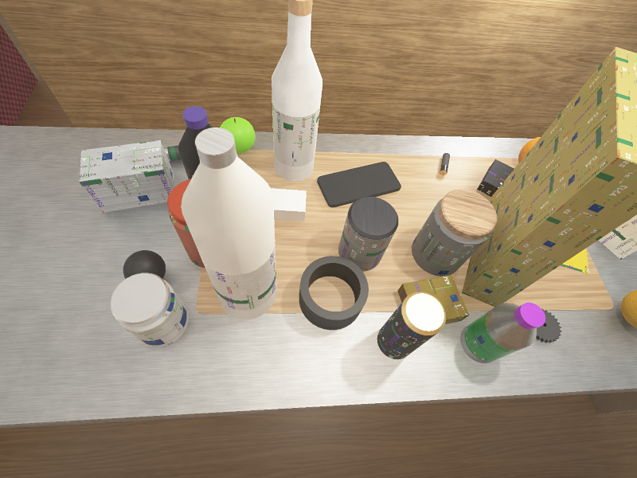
Distance of the jar seen at <149, 309> from camera < 90 centimeters?
A: No
B: Yes
Answer:
B: Yes
Distance of the battery seen at <444, 164> from camera < 35 centimeters?
A: Yes
B: No
Answer:
B: No
Distance of pixel <619, 237> from camera < 130 centimeters?
A: Yes
B: No
Answer:
A: Yes
